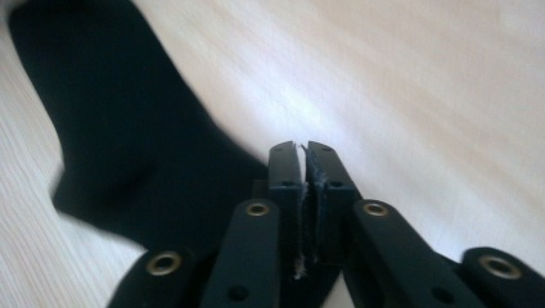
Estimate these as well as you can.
<question>Compare the depth of point (171,27) and the sock at (135,148); which is closer to the camera? Reply in plain English.</question>
<answer>In the depth comparison of point (171,27) and the sock at (135,148), the closer one is the sock at (135,148).</answer>
<question>I want to know how far point (525,235) is from the camera. Reply in plain English.</question>
<answer>The camera is separated from point (525,235) by 13.9 cm.</answer>
<question>i need the depth for point (323,118)
Reply in plain English.</question>
<answer>Point (323,118) is at a depth of 16.8 cm.</answer>
<question>Point (246,36) and point (431,130): which one is nearer to the camera? Reply in plain English.</question>
<answer>Of point (246,36) and point (431,130), nearest the camera position is point (431,130).</answer>
<question>So how far away from us is point (165,155) in this picture? Reply in plain English.</question>
<answer>The camera depth at point (165,155) is 15.8 cm.</answer>
<question>Report the depth value at point (81,114). Reply in plain English.</question>
<answer>In camera coordinates, point (81,114) has a depth of 17.1 cm.</answer>
<question>how far is it the sock at (135,148) to point (323,118)
Reply in plain English.</question>
<answer>The straight-line distance between the sock at (135,148) and point (323,118) is 11.1 cm.</answer>
<question>How far from point (525,235) is point (171,27)? Reply in plain English.</question>
<answer>A string stretched from point (171,27) to point (525,235) would measure 24.6 cm.</answer>
